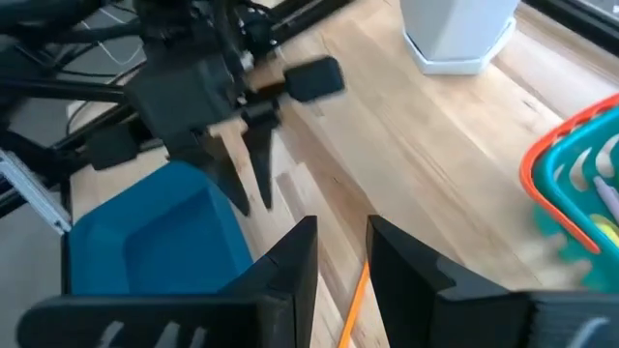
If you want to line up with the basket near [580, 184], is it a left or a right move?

right

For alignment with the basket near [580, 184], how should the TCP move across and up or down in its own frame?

right: 247 mm, then down: 59 mm

